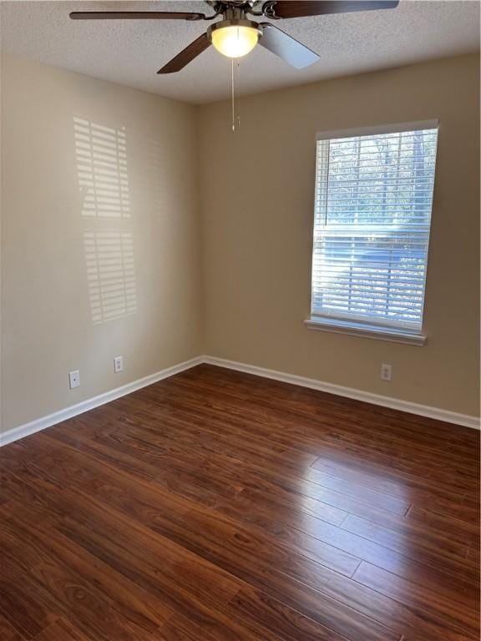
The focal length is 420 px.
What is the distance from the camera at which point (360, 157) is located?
314cm

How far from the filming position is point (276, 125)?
346 centimetres

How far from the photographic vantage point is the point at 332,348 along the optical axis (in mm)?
3525

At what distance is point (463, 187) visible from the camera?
9.09 ft

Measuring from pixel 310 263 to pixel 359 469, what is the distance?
171 cm

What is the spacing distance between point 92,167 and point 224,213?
128cm

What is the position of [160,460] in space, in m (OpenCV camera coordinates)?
(-0.50, 0.87, 2.62)

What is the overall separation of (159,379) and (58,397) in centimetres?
102

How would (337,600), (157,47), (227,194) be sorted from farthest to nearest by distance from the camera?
(227,194)
(157,47)
(337,600)

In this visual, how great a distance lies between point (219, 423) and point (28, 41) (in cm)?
265

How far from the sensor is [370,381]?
3385 millimetres

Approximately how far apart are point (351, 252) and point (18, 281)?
2412 mm

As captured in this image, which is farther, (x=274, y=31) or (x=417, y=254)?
(x=417, y=254)

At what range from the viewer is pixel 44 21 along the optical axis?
2.12 metres

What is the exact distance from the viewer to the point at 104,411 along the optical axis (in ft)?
10.8

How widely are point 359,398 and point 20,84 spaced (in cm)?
327

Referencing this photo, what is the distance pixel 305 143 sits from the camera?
132 inches

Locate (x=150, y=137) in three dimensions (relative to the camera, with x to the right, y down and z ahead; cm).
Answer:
(-76, -154, 354)

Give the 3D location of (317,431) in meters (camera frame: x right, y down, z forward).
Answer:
(0.54, 0.78, 2.96)

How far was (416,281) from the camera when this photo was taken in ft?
10.0

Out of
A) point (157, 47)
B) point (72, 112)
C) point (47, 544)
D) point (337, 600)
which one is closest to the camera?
point (337, 600)

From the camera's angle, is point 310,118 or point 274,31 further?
point 310,118

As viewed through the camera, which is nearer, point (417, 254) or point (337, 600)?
point (337, 600)
